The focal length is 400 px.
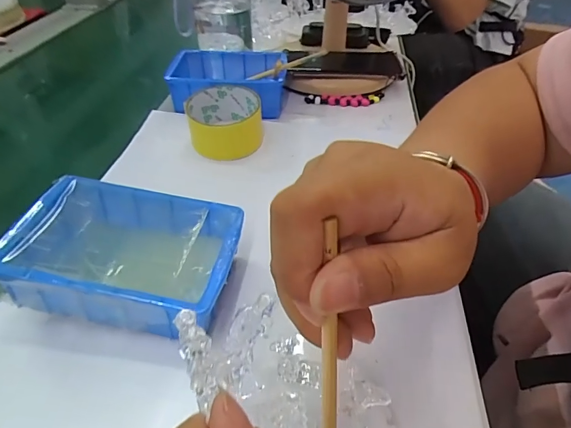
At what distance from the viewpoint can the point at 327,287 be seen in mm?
121

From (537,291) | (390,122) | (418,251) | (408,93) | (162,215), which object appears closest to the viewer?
(418,251)

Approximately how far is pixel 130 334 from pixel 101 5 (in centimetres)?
91.6

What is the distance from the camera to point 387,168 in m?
0.133

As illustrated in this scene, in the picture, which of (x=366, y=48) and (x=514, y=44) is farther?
(x=514, y=44)

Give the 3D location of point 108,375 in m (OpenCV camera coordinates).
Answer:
(-0.115, 0.105, 0.257)

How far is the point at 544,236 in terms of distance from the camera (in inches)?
18.05

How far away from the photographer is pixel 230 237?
0.275 meters

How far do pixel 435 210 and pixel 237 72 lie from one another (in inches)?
18.93

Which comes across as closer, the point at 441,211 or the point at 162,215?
the point at 441,211

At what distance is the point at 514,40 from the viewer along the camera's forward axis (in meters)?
1.140

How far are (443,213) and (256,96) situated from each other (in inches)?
13.55

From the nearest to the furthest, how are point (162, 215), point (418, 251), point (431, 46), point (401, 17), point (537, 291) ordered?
point (418, 251), point (162, 215), point (537, 291), point (401, 17), point (431, 46)

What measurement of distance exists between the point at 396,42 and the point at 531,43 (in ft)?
2.306

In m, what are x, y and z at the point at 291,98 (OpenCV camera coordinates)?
(0.008, -0.162, 0.554)

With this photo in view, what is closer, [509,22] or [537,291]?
[537,291]

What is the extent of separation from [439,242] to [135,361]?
0.705 feet

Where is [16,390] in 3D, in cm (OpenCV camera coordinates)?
(-17.3, 11.4, 25.4)

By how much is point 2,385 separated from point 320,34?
0.602 m

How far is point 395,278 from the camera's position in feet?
0.423

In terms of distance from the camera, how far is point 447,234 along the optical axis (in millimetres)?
139

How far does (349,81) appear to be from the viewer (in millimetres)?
540

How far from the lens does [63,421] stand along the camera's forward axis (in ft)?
0.793
